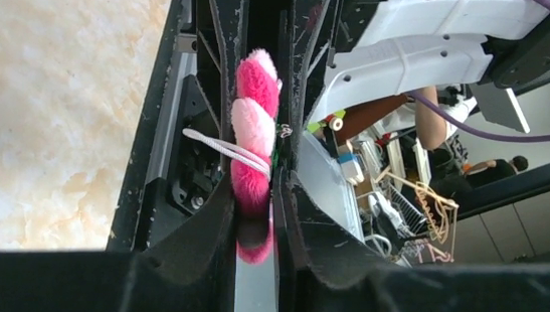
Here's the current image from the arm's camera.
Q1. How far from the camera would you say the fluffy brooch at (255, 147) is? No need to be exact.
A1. About 124 millimeters.

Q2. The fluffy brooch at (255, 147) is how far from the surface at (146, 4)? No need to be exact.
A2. About 490 millimeters.

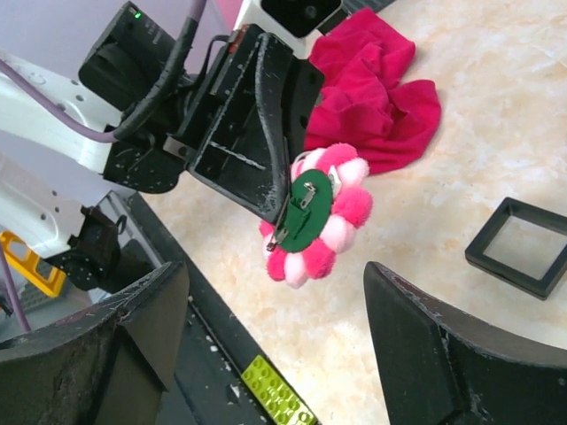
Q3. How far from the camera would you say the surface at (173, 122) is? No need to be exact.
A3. About 317 millimeters.

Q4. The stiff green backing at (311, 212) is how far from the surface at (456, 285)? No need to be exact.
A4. About 239 millimeters.

